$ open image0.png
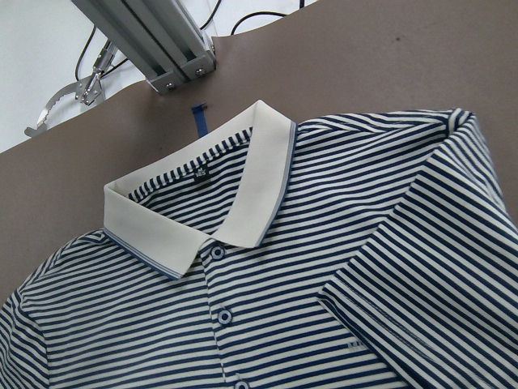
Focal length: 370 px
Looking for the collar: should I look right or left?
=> Left.
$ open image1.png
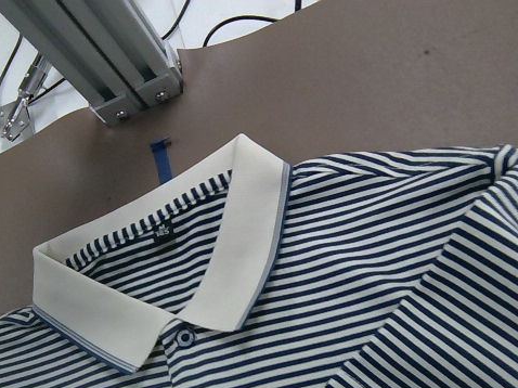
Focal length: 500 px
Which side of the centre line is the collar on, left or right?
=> Left.
